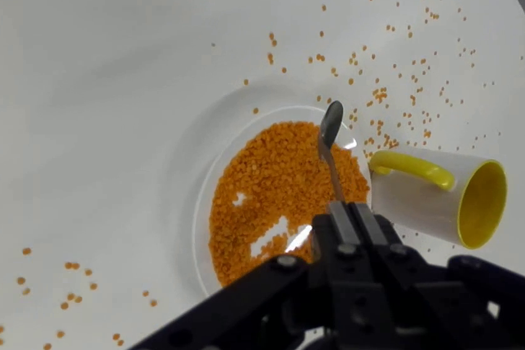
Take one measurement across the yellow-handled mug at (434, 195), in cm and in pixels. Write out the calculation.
Actual size ≈ 7.5 cm
Edge pixels: (426, 233), (444, 152)
Size in pixels = √((444 − 426)² + (233 − 152)²) = 83 px
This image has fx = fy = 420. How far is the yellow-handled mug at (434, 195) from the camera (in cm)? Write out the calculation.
Depth = focal length × actual size / size in pixels = 420 × 7.5 / 83 = 38.0 cm
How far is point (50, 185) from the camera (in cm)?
25.0
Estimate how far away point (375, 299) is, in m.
0.096
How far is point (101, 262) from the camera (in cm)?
27.6
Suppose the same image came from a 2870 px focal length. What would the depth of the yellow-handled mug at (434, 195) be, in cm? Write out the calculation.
Depth = focal length × actual size / size in pixels = 2870 × 7.5 / 83 = 259.3 cm
